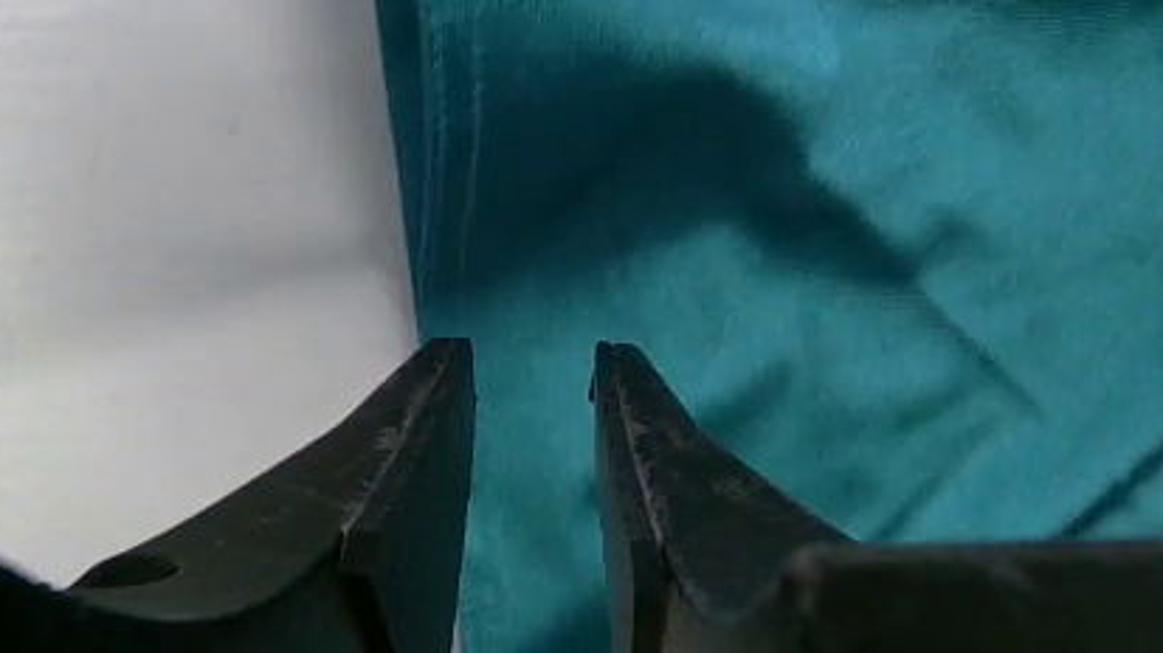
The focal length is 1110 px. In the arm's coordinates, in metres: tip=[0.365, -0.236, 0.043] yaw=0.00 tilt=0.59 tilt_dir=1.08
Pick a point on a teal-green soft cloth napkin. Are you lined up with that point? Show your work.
Teal-green soft cloth napkin: at (939, 49)
Going straight down, the gripper lands at: (491, 295)
Error right in the image ~ 0.075 m
Error up in the image ~ 0.034 m
Image right, in the arm's axes = (cos(yaw), sin(yaw)) = (cos(0.00), sin(0.00)) = (1.000, 0.000)
Image up, in the arm's axes = (-sin(yaw), cos(yaw)) = (0.000, 1.000)
Move = error right * image right + error up * image up = 0.075 * (1.000, 0.000) + 0.034 * (0.000, 1.000) = (0.075, 0.034) m
Goal = tip + move = (0.365, -0.236) + (0.075, 0.034) = (0.440, -0.202) m
Length of the move = sqrt(0.075**2 + 0.034**2) = 0.082 m
Lined up (within 0.02 m)? 0.082 >= 0.02, so no
